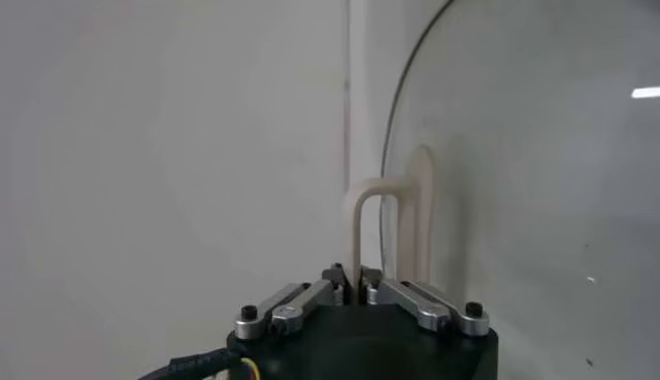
**Question:** how far away is the point at column 348, row 44 from the camera in this shot
**Answer:** From where the picture was taken, the point at column 348, row 44 is about 0.474 m away.

**Question:** Can you tell how far the point at column 562, row 266 is from the camera?
**Answer:** The point at column 562, row 266 appears at a camera distance of 0.129 m.

**Question:** the camera and the point at column 547, row 261 more than 0.3 m apart? Answer yes or no.
**Answer:** No.

